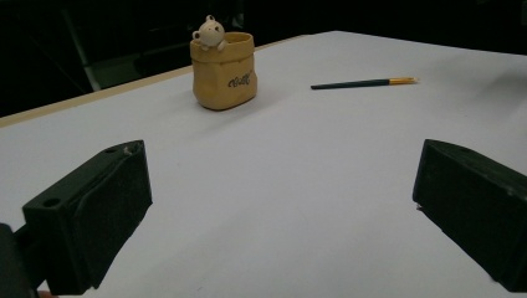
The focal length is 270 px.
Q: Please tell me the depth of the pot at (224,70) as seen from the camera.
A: 0.312 m
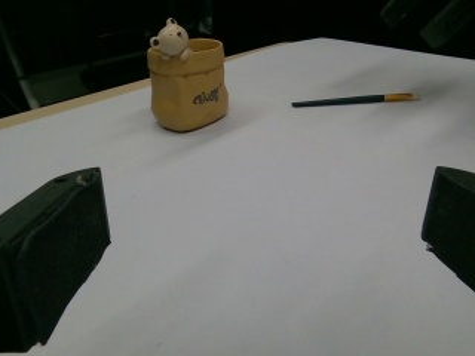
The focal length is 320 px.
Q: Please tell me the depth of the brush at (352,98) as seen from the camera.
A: 0.385 m
